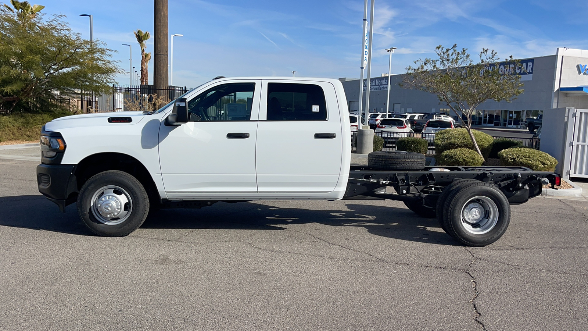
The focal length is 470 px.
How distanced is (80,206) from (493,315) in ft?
15.7

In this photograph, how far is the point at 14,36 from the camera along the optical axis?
58.5 ft

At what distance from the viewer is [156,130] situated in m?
5.84

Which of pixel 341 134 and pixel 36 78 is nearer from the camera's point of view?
pixel 341 134

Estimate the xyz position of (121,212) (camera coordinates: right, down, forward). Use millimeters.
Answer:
(-2185, 592, 5945)

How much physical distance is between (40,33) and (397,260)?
18.4 meters

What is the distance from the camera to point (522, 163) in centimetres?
1095

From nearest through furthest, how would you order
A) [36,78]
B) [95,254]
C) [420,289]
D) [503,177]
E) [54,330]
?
1. [54,330]
2. [420,289]
3. [95,254]
4. [503,177]
5. [36,78]

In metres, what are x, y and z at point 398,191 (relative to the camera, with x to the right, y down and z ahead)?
(1.42, 0.36, 6.37)

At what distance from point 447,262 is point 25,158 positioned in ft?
45.1

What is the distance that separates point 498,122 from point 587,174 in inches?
1824

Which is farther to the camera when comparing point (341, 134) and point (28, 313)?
point (341, 134)

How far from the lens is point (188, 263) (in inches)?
202

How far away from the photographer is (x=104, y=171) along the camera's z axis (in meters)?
6.20

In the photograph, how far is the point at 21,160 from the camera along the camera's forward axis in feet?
46.5

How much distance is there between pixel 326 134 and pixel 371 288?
211 cm

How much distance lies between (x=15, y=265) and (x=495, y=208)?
18.4 ft

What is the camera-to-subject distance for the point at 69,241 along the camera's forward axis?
5.83m

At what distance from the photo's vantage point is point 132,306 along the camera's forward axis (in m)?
4.01

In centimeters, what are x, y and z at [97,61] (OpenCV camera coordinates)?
(-837, -441, 2005)

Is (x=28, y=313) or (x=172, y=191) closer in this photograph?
(x=28, y=313)

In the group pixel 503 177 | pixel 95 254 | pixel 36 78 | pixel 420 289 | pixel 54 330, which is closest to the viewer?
pixel 54 330

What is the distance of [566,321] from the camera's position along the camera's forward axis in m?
3.92
